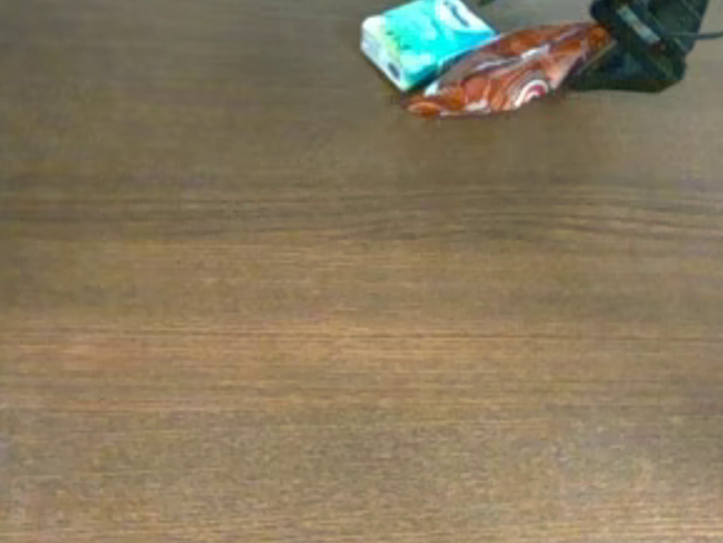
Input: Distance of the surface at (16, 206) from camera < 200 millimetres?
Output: No
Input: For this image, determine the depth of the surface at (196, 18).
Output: It's about 538 millimetres away.
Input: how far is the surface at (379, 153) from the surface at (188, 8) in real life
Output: The distance is about 175 millimetres.
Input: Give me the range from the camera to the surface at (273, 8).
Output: About 555 millimetres.
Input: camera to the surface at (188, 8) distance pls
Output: Depth: 543 millimetres.
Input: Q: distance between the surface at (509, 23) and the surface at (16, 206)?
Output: About 363 millimetres, straight-line.
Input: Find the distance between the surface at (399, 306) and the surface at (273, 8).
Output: approx 247 millimetres
